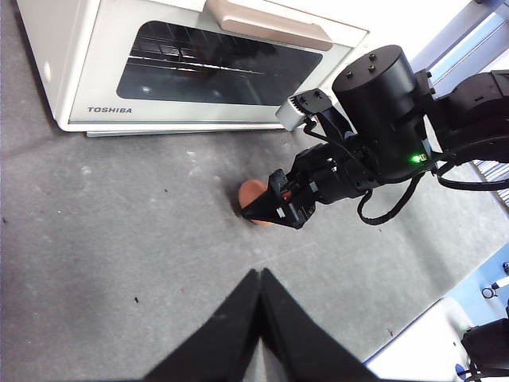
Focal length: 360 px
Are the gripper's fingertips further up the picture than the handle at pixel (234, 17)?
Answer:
No
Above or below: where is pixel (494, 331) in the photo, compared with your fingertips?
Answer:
Below
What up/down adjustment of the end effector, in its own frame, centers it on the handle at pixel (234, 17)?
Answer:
98 millimeters up
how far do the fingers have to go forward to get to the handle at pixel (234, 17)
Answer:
About 194 millimeters
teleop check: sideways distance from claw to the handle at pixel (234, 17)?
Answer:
21 millimeters left
